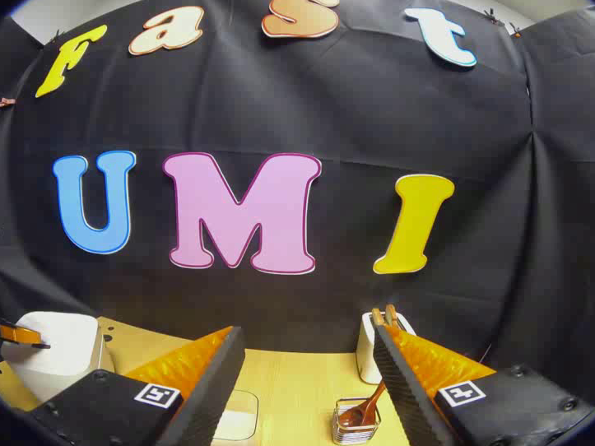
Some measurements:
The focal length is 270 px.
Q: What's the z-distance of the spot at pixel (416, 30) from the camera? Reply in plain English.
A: Looking through the camera, the spot at pixel (416, 30) is about 48.9 cm away.
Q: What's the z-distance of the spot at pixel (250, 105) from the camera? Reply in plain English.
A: Looking through the camera, the spot at pixel (250, 105) is about 52.6 cm away.
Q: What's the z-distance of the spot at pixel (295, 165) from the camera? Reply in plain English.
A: Looking through the camera, the spot at pixel (295, 165) is about 54.9 cm away.
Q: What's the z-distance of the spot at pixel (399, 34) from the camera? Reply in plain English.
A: Looking through the camera, the spot at pixel (399, 34) is about 49.5 cm away.
